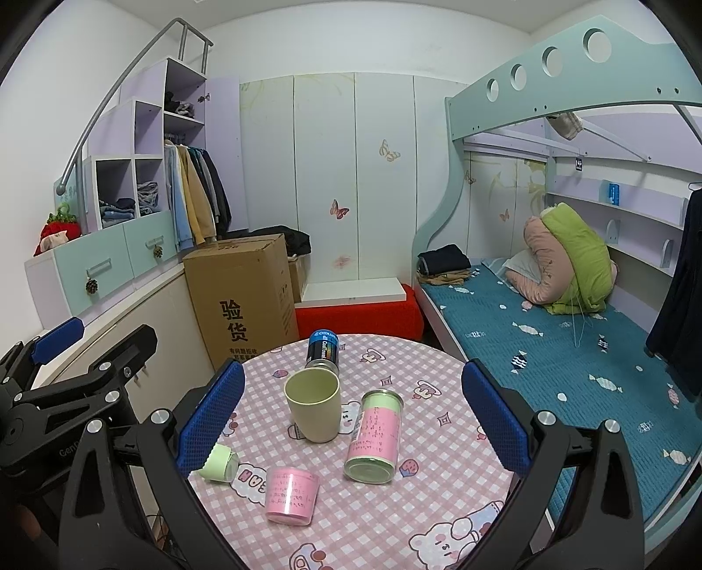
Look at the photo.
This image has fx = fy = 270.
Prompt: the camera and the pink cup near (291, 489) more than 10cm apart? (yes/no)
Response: yes

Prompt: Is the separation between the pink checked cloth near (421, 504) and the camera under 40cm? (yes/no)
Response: yes

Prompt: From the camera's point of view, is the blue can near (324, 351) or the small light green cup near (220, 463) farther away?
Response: the blue can

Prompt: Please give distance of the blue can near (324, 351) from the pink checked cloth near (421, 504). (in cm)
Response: 32.4cm

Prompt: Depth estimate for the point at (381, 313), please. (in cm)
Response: 157.4cm

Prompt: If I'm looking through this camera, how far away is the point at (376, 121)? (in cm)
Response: 150.7cm

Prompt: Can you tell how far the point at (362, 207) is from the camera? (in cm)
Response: 171.7cm

